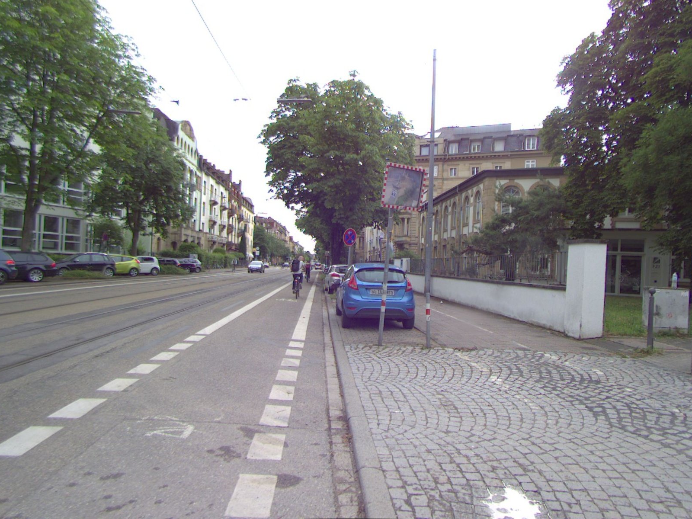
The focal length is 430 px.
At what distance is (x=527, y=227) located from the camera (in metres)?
21.9

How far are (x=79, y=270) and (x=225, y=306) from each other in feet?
55.0

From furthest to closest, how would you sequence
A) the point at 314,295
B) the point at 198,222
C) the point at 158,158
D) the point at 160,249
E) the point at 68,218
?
1. the point at 198,222
2. the point at 160,249
3. the point at 68,218
4. the point at 158,158
5. the point at 314,295

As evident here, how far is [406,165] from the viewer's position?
285 inches

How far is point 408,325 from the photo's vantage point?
980 cm

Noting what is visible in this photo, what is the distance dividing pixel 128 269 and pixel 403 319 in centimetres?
2629

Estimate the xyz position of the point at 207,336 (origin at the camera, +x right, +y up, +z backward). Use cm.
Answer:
(-243, -130, -754)

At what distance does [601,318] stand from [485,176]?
2061cm

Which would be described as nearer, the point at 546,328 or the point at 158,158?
the point at 546,328

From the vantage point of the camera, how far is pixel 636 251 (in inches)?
951

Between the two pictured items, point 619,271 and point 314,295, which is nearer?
point 314,295

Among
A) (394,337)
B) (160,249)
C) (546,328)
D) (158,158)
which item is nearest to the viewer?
(394,337)

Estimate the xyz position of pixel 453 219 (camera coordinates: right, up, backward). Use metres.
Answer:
(9.28, 3.37, -36.68)

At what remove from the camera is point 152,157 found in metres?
33.6

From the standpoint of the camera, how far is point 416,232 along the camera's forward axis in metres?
49.3

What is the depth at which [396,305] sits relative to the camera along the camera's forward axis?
929 centimetres

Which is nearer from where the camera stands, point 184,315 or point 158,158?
point 184,315

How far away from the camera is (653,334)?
8727mm

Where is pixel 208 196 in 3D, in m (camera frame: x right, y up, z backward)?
(-25.06, 11.03, -78.26)

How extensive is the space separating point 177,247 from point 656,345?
5395 centimetres

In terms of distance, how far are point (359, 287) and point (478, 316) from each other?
4034 mm

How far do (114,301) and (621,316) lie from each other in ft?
44.8

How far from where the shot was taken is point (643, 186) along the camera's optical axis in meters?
17.0
